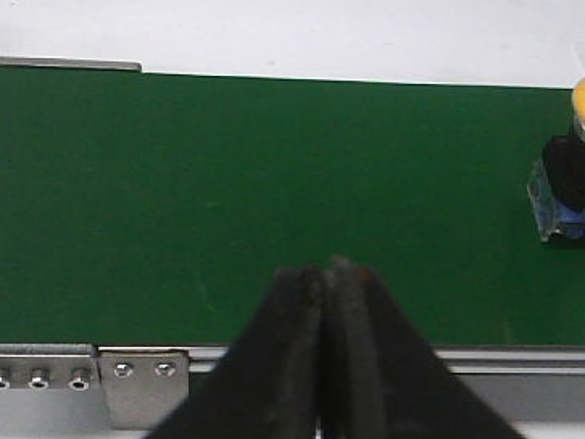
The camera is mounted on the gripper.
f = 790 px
Tell me how far into the scene point (468,128) sits, measured from the camera. I need it in centimetres. A rough figure will do. Answer in a sentence.
Answer:
Measured from the camera, point (468,128) is 39 centimetres away.
Is the camera closer to point (221,16) than to point (405,157)? Reply YES or NO.
Answer:
NO
Give the depth of point (448,134) relative to the camera. I need it in centimetres. A rough figure will do. Answer in a sentence.
Answer:
The distance between the lens and point (448,134) is 38 centimetres.
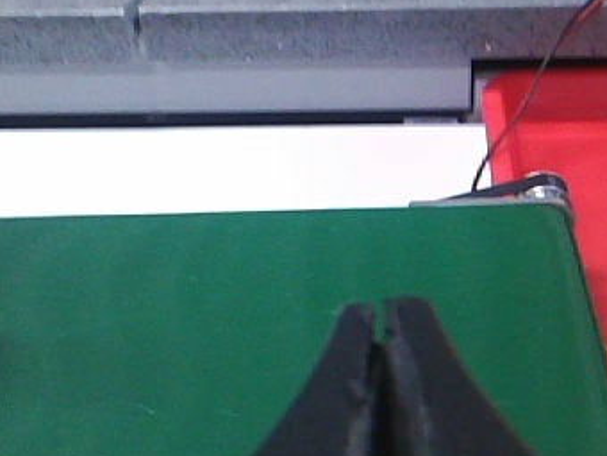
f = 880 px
Tell me how far into the scene point (556,415) sits, measured from the camera. I need it in centimetres. A rough figure will do. Answer in a sentence.
Answer:
Measured from the camera, point (556,415) is 32 centimetres away.
Is the camera closer to point (384,16) than to point (191,124)? Reply YES or NO.
Answer:
YES
Give the depth of point (175,356) relative to the camera. I need it in centimetres. A rough figure will do. Answer in a sentence.
Answer:
The distance between the lens and point (175,356) is 36 centimetres.
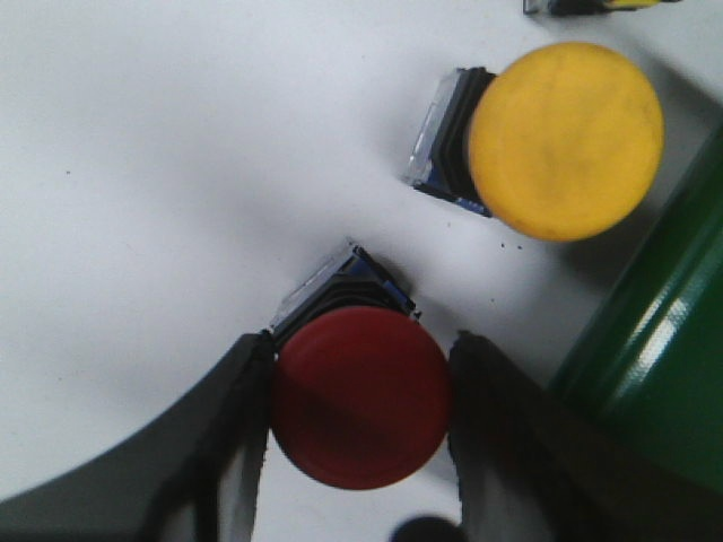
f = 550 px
Tell me how far into the scene the yellow button @ (565,140) sits, measured from the camera. I need it in centimetres. A rough figure will do. Answer in a sentence.
Answer:
Measured from the camera, the yellow button @ (565,140) is 11 centimetres away.
Is the camera closer to the white bench @ (148,169) than to the green conveyor belt @ (655,351)? Reply YES or NO.
Answer:
NO
Give the depth of point (349,248) relative to the camera. I need it in centimetres. A rough figure will do. Answer in a sentence.
Answer:
The distance between the lens and point (349,248) is 17 centimetres.
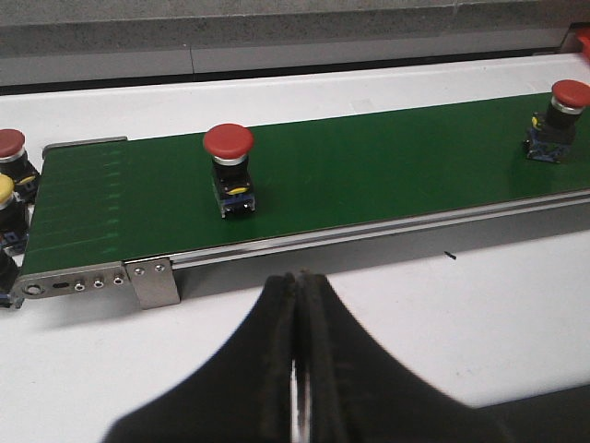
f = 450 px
Tell me how far into the scene point (352,361) sits, measured from the camera. I need it in centimetres. A rough figure will do. Answer in a sentence.
Answer:
Measured from the camera, point (352,361) is 8 centimetres away.
Is the camera closer to point (104,77) than to the yellow button @ (5,197)? Reply YES or NO.
Answer:
NO
Give the depth of the red-capped button @ (11,152) relative to the camera. I need it in centimetres. A rough figure will do. Answer in a sentence.
Answer:
The distance between the lens and the red-capped button @ (11,152) is 43 centimetres.
